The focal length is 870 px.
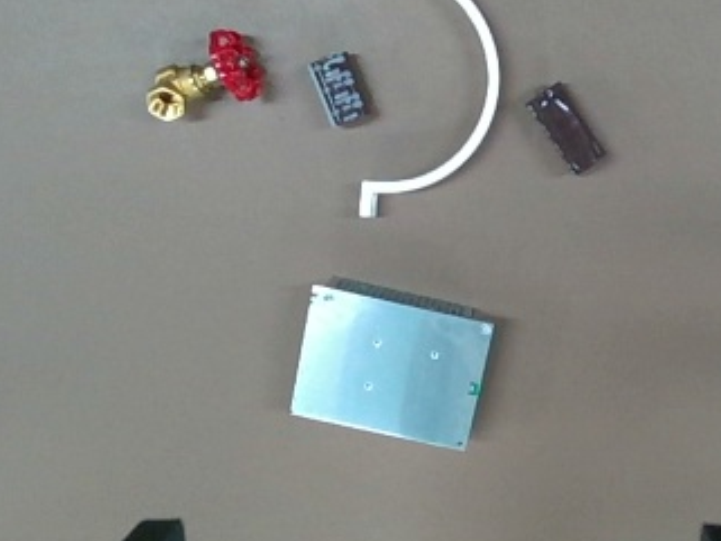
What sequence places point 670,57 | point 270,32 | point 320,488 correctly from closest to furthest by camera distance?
point 670,57 < point 270,32 < point 320,488

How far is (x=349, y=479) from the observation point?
69.1cm

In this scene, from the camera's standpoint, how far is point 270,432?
69.4 cm

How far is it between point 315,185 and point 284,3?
0.131 metres

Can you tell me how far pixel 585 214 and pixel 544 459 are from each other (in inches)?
7.57

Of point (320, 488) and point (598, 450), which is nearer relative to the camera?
point (598, 450)

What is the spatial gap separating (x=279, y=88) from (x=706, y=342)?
0.365 meters

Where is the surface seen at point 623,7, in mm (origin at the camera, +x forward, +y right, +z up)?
(584, 184, 184)

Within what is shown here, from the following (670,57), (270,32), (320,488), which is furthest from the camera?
(320,488)

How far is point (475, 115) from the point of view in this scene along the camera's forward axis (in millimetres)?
618

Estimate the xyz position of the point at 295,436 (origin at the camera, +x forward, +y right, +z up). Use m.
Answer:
(0.692, -0.047, -0.128)

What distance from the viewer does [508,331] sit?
0.646 metres

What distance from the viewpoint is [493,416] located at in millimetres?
662

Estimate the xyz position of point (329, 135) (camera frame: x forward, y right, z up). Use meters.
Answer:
(0.639, -0.021, 0.098)

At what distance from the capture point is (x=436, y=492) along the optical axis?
68.2cm

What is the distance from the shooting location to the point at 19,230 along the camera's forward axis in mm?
694

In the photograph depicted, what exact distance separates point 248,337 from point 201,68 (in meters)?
0.201

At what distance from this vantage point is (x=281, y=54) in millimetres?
633

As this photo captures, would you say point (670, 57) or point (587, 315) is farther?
point (587, 315)

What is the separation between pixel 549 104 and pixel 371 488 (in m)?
0.325

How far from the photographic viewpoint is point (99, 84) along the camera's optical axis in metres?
0.660

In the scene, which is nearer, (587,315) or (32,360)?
(587,315)

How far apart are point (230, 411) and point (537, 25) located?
1.219ft
